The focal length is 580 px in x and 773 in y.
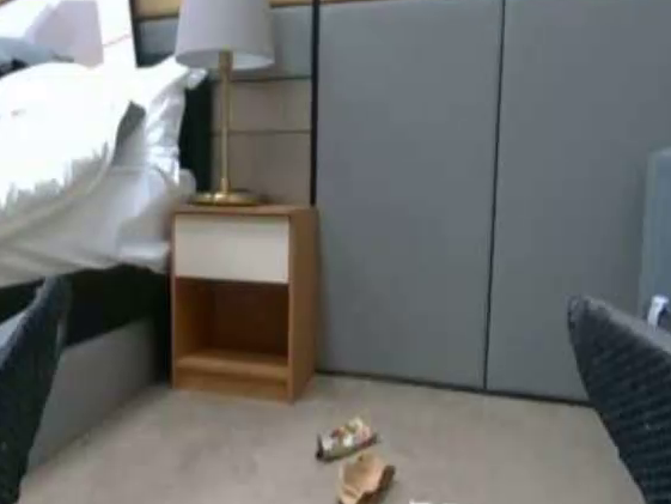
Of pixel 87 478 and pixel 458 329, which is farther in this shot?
pixel 458 329

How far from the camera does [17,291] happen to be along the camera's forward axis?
1.14 metres

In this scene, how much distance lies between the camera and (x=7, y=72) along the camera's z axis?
1.44 m

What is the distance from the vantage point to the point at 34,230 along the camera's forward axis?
1.15m

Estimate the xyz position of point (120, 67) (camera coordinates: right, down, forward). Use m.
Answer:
(-0.717, -0.458, 1.909)

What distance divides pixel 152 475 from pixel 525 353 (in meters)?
1.14

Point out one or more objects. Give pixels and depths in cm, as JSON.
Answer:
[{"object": "brass-stemmed lamp", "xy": [225, 59], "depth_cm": 170.3}]

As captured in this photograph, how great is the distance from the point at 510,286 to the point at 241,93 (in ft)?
3.09

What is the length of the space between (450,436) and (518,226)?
0.55m

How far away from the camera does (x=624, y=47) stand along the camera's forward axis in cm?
167.8

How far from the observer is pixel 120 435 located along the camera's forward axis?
1.36 metres

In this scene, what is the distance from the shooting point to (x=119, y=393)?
4.945ft

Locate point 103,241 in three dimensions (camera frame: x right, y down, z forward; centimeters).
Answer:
(-57.0, -2.0, 138.1)

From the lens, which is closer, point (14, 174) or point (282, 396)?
point (14, 174)

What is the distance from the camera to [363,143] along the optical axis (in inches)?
72.25

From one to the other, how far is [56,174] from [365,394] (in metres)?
0.97

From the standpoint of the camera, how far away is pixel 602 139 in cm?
170.4
